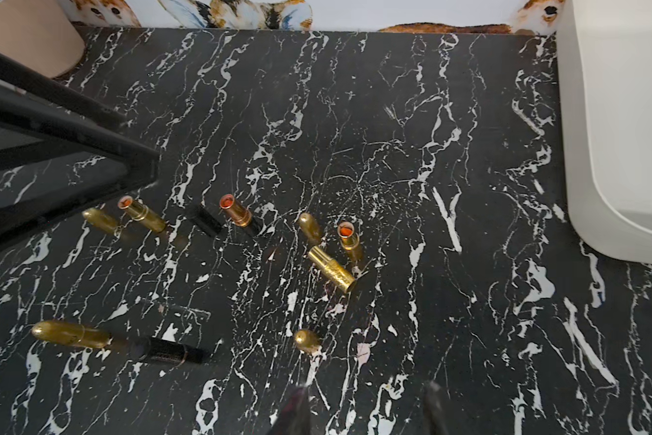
Q: How far must the end effector move forward until its tips are level with the gold cap near <335, 272>? (in inches)
A: 9.0 inches
Q: which way to nudge the arm for the gold cap near <335, 272>, left or right
A: left
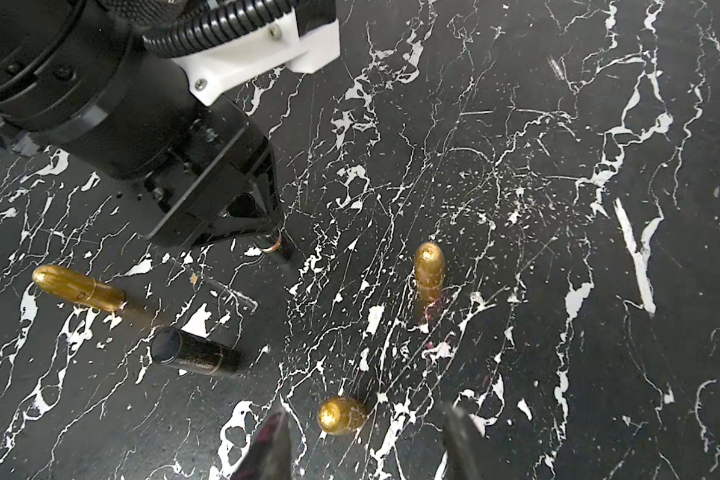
Q: How far must the end effector move forward until its tips are level with the gold tube near <56, 279>? (in inches)
A: 6.2 inches
Q: which way to nudge the arm for the gold tube near <56, 279>, left or right
A: left
